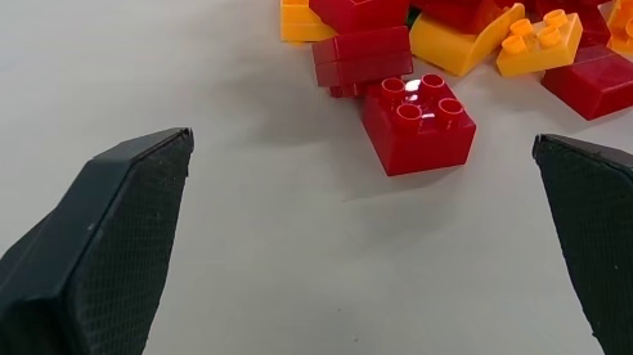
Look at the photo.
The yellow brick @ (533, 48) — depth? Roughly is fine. approx. 22 cm
